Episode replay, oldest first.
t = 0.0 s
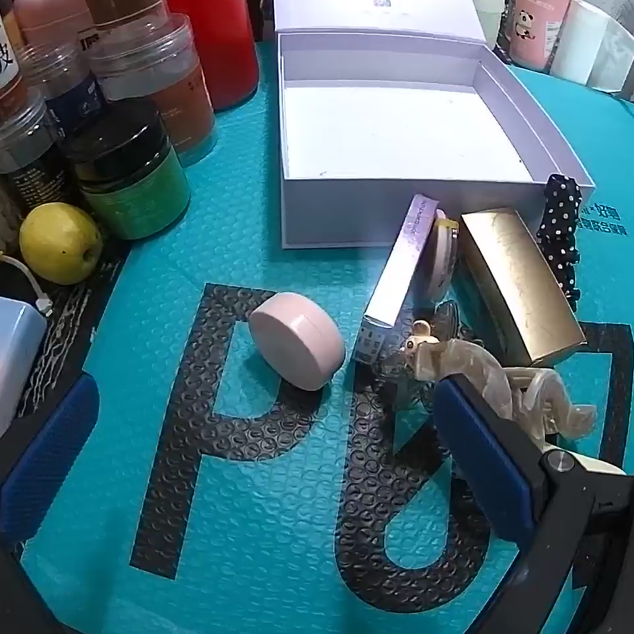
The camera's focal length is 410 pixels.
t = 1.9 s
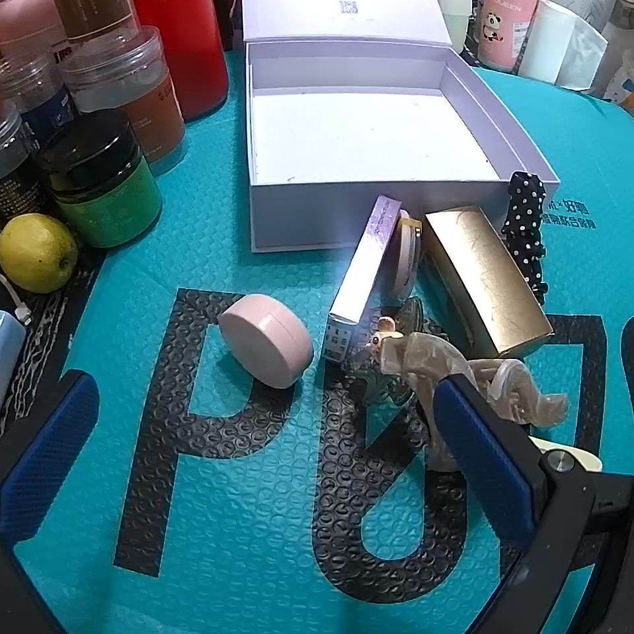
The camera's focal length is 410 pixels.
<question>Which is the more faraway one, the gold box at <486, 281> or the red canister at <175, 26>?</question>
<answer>the red canister</answer>
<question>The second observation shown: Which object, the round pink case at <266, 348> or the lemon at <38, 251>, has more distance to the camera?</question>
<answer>the lemon</answer>
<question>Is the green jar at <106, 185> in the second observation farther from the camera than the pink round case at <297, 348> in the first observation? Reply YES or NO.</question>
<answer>YES</answer>
